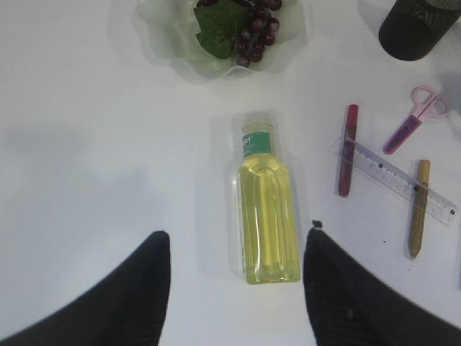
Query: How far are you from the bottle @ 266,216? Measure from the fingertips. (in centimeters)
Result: Something like 28.8cm.
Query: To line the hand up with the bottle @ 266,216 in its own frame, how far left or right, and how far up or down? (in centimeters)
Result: You'd move 3.7cm right and 13.1cm down.
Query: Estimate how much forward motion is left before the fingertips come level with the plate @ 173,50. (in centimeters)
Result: Close to 40.8cm.
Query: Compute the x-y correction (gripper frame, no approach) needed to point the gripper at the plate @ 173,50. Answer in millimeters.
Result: Shift 84mm left and 39mm up.
